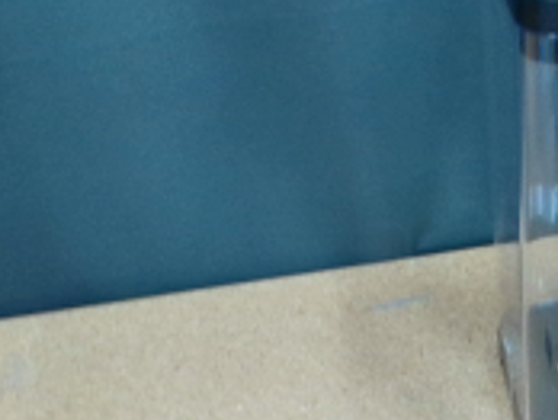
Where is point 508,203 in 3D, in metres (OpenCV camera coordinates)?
(0.112, -0.003, 0.471)

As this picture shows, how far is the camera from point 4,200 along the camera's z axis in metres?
0.69

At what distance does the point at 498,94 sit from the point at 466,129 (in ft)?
0.71

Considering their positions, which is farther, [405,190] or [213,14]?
[405,190]

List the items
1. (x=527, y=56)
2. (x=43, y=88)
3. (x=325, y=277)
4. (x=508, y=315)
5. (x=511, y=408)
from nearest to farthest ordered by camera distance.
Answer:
(x=527, y=56)
(x=508, y=315)
(x=511, y=408)
(x=43, y=88)
(x=325, y=277)

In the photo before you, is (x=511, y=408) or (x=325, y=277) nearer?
(x=511, y=408)

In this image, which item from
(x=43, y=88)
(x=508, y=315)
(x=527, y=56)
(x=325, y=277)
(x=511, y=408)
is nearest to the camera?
(x=527, y=56)

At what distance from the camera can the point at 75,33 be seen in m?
0.62

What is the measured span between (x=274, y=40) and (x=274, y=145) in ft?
0.26

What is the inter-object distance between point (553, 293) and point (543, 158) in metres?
0.08

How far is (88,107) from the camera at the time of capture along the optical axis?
652mm

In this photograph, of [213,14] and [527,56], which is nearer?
[527,56]

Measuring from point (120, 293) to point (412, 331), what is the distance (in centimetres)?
22.4

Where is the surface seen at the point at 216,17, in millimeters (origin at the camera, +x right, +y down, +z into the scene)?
(-38, -119, 618)

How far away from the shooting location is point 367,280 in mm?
700

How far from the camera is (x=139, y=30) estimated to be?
622 mm

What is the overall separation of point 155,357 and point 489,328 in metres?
0.23

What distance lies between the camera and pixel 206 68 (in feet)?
2.09

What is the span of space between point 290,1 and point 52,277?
27.0 centimetres

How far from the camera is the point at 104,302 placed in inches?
29.16

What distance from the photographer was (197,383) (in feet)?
2.13

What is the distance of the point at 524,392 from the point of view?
20.28 inches

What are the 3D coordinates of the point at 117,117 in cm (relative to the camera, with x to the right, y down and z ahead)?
(-10.4, -6.0, 65.6)
